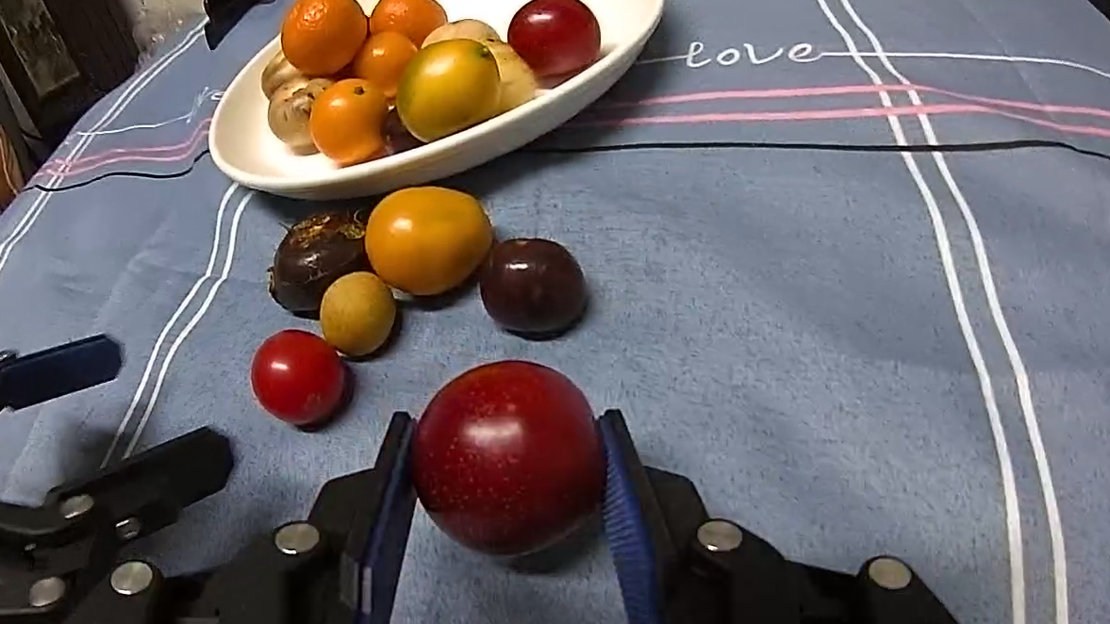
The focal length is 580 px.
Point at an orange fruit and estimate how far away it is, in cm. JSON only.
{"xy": [427, 239], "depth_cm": 18.1}
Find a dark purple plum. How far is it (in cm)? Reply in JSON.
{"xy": [531, 287], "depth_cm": 16.7}
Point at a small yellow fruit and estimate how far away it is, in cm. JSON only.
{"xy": [356, 313], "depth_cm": 18.0}
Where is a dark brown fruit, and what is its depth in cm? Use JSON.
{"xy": [317, 261], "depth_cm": 19.7}
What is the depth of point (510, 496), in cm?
9.6
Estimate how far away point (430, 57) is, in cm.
19.5
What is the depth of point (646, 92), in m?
0.243
